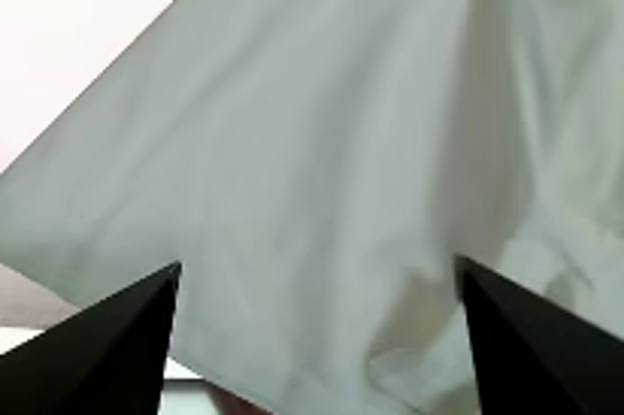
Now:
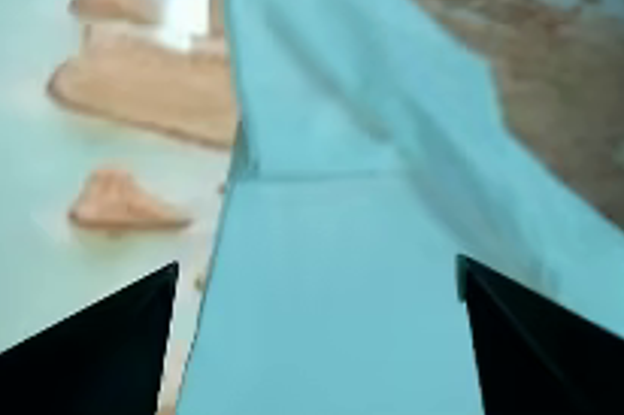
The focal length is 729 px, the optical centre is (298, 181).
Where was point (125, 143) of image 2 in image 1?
out of view
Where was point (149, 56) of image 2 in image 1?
out of view
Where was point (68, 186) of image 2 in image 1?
out of view
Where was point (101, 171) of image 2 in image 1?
out of view
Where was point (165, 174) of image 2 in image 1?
out of view
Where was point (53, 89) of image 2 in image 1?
out of view
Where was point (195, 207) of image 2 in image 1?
out of view
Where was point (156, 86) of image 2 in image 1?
out of view
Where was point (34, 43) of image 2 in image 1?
out of view
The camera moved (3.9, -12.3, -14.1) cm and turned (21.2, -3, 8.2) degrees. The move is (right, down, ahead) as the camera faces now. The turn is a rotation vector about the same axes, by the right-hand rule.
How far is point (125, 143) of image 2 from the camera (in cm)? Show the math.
In image 1: out of view, so can't triangulate
Estimated depth ≈ 34.3 cm
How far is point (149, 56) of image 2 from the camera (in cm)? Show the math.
In image 1: out of view, so can't triangulate
Estimated depth ≈ 34.9 cm
